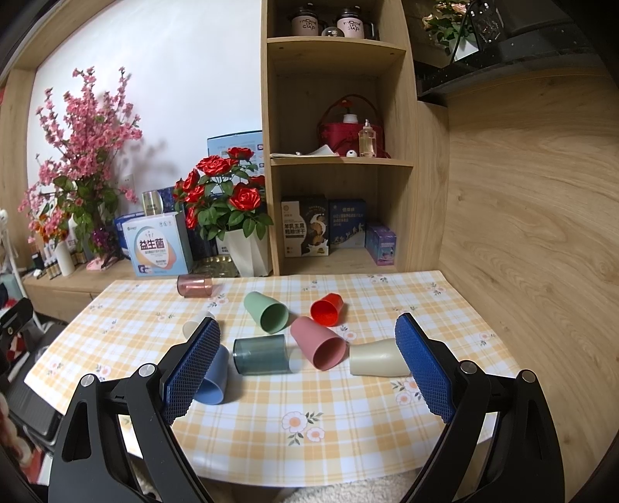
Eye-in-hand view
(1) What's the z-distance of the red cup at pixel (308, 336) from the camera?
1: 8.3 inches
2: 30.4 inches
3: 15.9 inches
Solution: 3: 15.9 inches
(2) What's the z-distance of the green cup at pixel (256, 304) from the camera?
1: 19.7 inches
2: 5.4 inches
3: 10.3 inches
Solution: 1: 19.7 inches
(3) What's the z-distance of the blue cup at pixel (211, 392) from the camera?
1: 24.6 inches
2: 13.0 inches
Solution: 2: 13.0 inches
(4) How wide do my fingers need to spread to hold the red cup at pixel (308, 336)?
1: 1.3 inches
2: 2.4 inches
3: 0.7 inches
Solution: 2: 2.4 inches
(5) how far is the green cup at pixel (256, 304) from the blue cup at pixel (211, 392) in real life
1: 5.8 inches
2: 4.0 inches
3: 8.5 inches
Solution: 3: 8.5 inches
